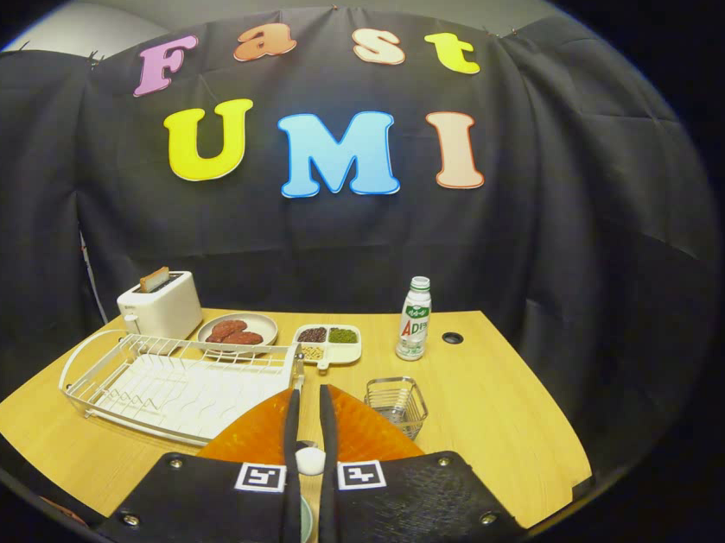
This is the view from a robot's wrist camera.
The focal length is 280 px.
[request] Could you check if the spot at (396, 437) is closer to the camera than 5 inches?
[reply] Yes
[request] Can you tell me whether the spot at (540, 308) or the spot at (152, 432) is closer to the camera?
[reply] spot at (152, 432)
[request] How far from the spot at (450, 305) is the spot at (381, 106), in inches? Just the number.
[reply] 29.9
